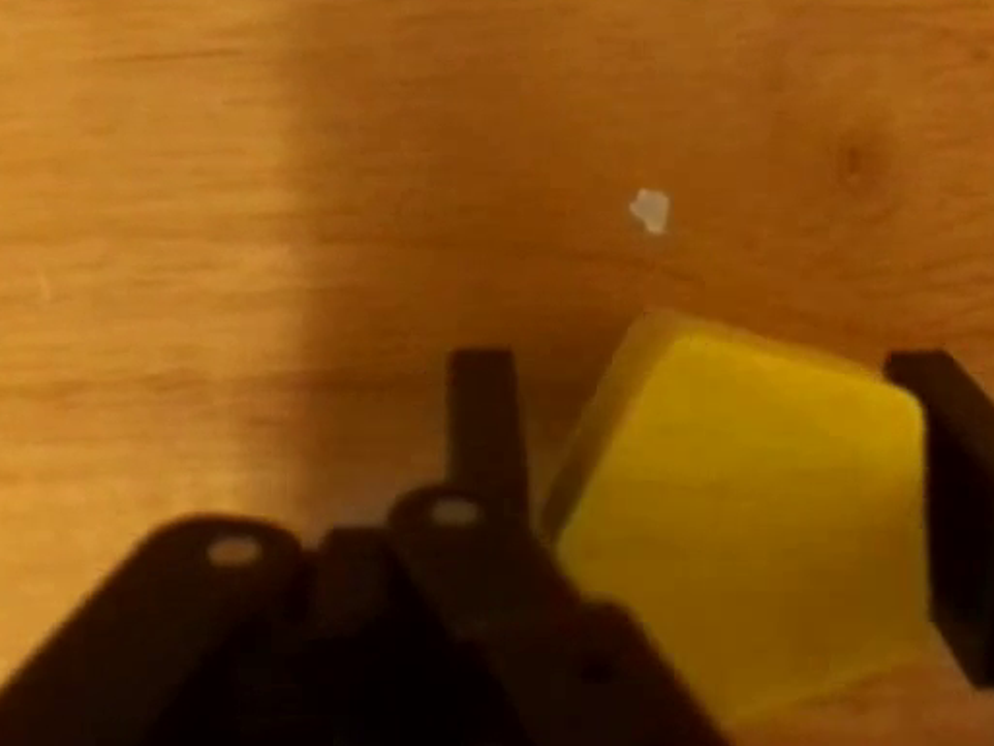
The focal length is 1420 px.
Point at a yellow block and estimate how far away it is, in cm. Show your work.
Pixel: (737, 495)
Edges: (559, 479), (924, 578)
Span in the image = √((924 − 559)² + (578 − 479)²) = 378 px
True span ≈ 3.9 cm
Distance from the camera = focal length × true span / span in the image = 1420 × 3.9 / 378 = 14.7 cm
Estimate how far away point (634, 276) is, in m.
0.187
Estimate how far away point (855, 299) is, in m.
0.185
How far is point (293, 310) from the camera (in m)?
0.191
